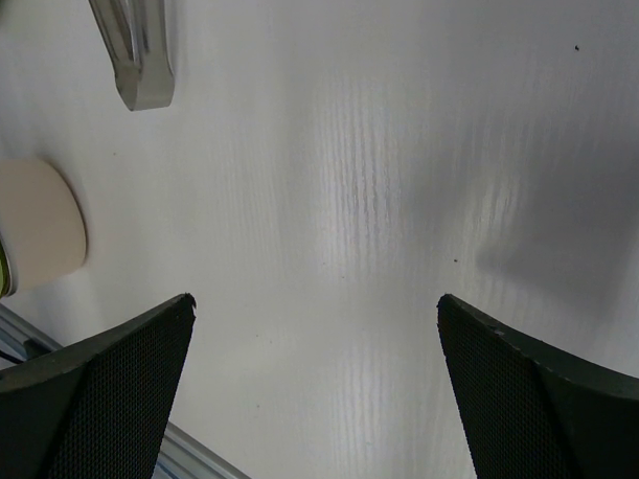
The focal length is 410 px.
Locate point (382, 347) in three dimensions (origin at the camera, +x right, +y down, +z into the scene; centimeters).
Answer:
(3.2, 5.5, 20.6)

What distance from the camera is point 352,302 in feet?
0.683

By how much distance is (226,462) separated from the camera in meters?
0.347

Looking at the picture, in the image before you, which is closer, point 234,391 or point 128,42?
point 128,42

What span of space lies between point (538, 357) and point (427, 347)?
10.8 centimetres

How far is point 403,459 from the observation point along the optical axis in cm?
22.2

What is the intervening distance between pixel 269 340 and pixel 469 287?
137 mm

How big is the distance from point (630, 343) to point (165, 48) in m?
0.259

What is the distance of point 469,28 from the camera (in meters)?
0.140

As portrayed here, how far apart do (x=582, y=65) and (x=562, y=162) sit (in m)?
0.030

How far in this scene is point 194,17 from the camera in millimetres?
212

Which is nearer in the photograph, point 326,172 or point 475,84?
point 475,84

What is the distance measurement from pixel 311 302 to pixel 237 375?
0.351ft

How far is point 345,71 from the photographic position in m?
0.172

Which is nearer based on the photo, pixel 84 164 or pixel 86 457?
pixel 86 457

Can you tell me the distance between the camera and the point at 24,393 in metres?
0.069

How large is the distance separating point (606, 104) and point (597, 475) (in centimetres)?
10.9

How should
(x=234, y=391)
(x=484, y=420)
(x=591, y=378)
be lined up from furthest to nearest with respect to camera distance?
1. (x=234, y=391)
2. (x=484, y=420)
3. (x=591, y=378)

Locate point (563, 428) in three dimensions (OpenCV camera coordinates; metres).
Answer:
(0.041, 0.032, 0.067)

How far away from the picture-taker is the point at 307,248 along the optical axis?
0.215m

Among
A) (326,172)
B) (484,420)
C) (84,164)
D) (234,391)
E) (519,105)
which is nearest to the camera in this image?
(484,420)

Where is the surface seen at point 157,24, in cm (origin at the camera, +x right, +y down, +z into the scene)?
(-8.9, -11.8, 22.6)

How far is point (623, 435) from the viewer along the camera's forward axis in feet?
0.176
